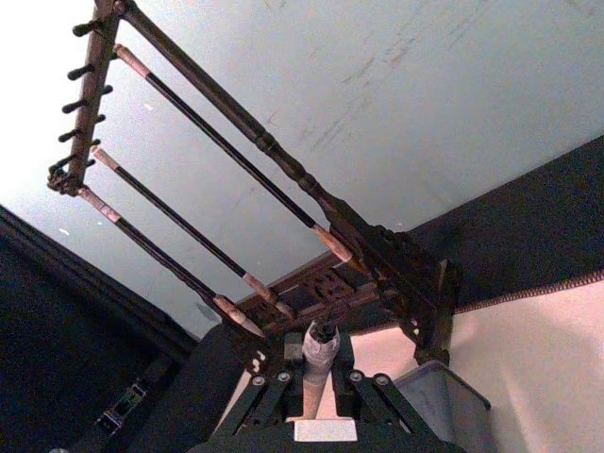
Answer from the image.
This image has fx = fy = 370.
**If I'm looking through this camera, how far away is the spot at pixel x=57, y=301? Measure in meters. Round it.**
0.98

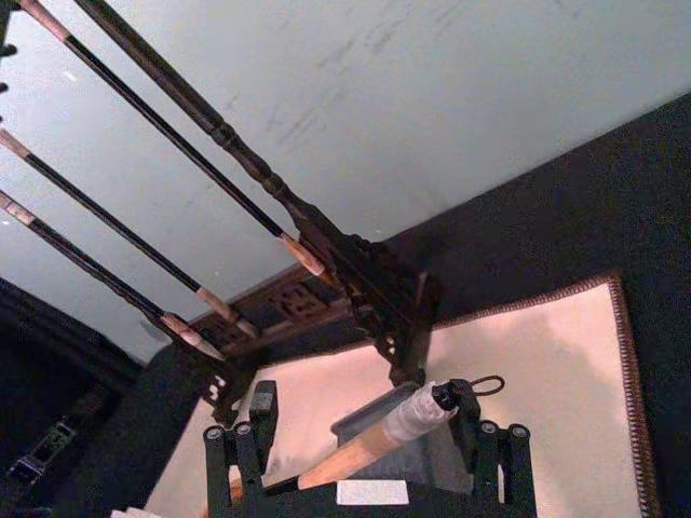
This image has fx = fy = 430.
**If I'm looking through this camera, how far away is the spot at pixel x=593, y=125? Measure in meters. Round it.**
0.34

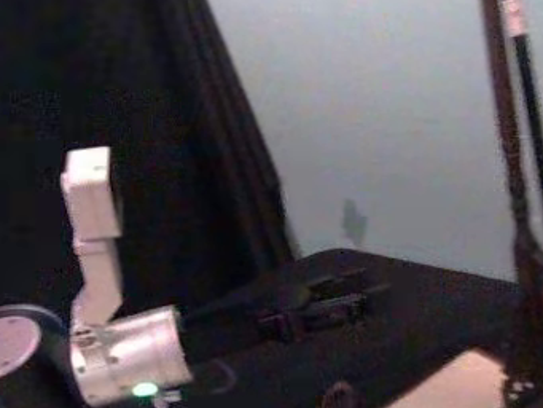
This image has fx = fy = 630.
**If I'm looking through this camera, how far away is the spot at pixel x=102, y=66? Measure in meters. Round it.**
0.99

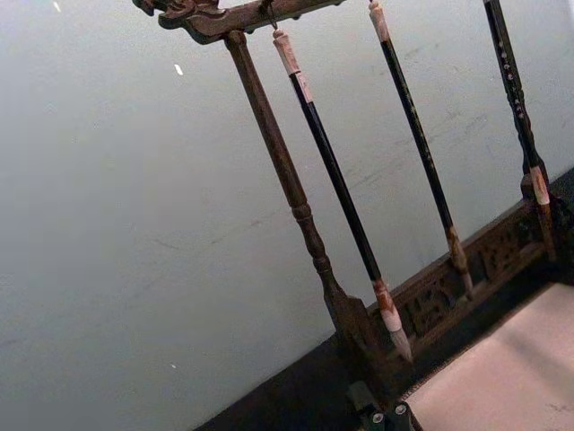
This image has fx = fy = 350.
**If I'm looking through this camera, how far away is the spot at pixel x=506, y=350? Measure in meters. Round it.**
0.25

